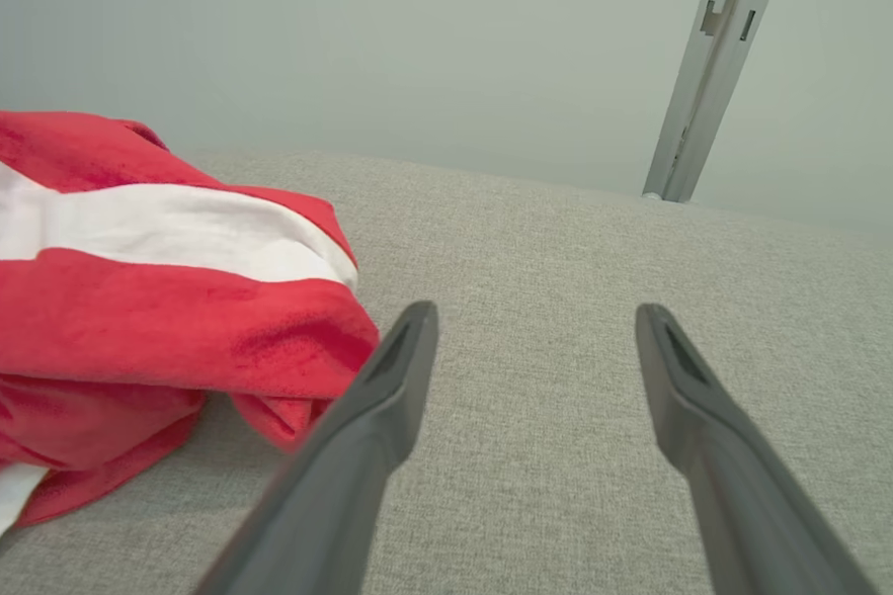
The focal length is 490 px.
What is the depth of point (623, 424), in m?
0.226
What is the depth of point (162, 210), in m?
0.160
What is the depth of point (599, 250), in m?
0.338
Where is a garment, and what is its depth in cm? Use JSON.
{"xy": [77, 276], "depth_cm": 14.1}
